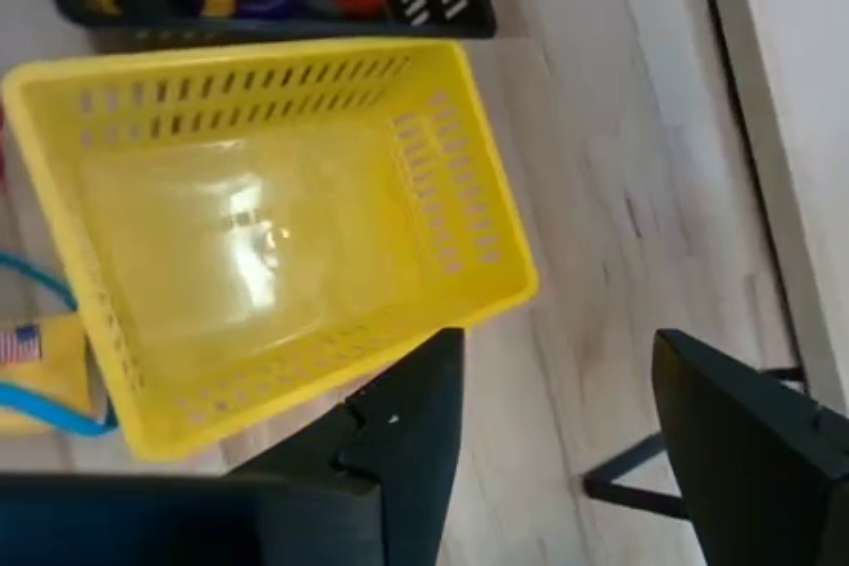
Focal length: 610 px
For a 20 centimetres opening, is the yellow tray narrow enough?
yes
